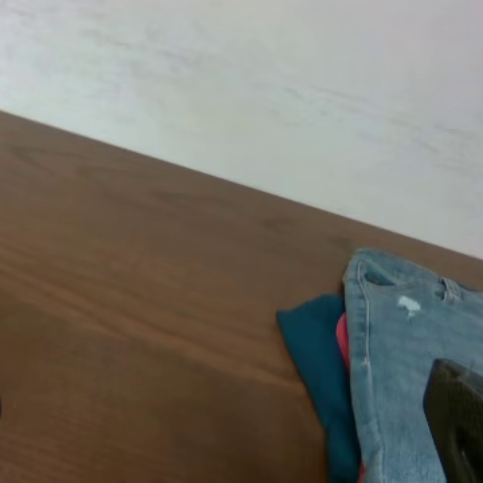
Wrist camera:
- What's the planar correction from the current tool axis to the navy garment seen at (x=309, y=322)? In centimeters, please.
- Right: 8.3 centimeters, down: 14.4 centimeters
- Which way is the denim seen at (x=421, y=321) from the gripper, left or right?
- Right
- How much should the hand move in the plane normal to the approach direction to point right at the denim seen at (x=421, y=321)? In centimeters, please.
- Right: 18.0 centimeters, down: 14.4 centimeters
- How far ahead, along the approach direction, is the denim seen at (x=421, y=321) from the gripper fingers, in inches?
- Around 9.3 inches
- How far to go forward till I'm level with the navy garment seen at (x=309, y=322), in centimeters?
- Around 23.3 centimeters
